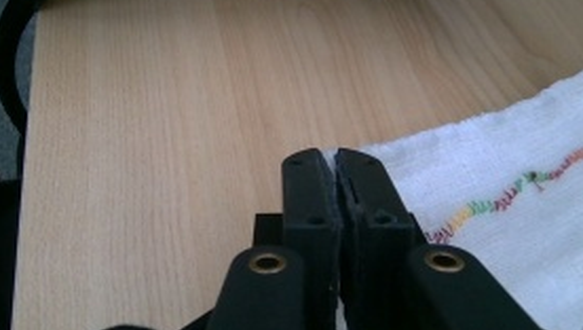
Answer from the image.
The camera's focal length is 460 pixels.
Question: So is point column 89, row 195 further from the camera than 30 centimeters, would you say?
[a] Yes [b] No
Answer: b

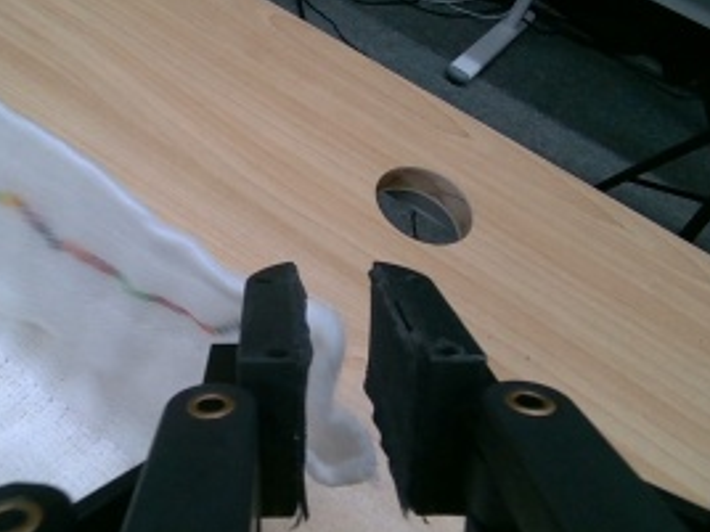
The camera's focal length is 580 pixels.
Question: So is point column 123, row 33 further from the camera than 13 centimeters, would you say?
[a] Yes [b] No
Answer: a

